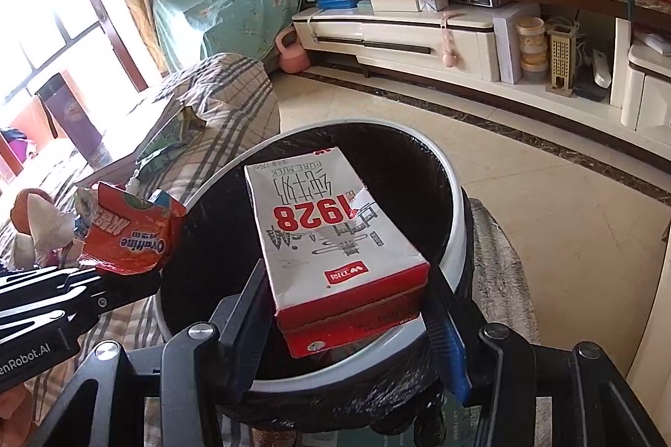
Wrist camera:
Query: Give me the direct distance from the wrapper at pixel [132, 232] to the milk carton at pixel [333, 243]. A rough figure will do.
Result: 10 cm
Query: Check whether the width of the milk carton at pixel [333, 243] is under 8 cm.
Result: yep
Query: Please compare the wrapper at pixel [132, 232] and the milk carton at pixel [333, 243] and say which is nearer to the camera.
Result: the milk carton
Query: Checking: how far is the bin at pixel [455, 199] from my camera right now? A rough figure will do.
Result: 16 cm
